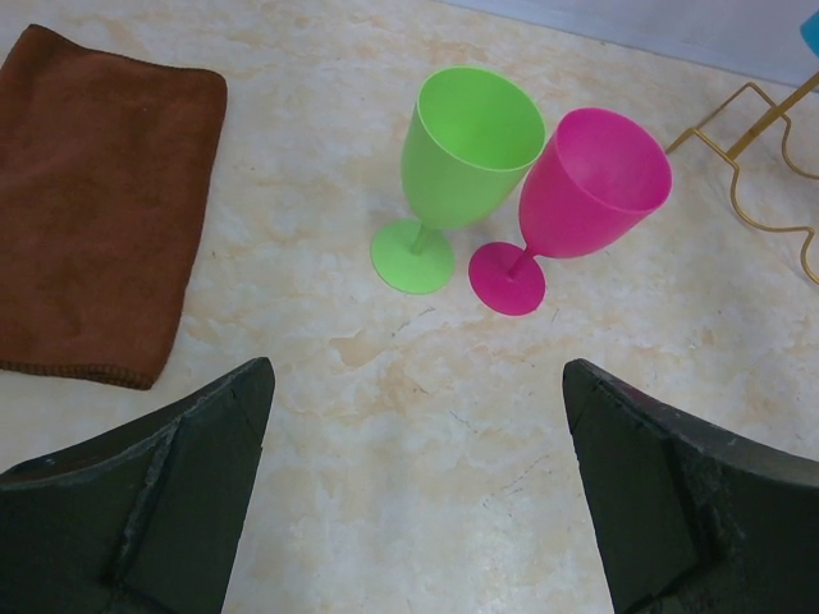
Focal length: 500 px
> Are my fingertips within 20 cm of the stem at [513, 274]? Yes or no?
No
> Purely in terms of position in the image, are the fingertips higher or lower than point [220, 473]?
Higher
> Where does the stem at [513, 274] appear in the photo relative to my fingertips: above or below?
Above
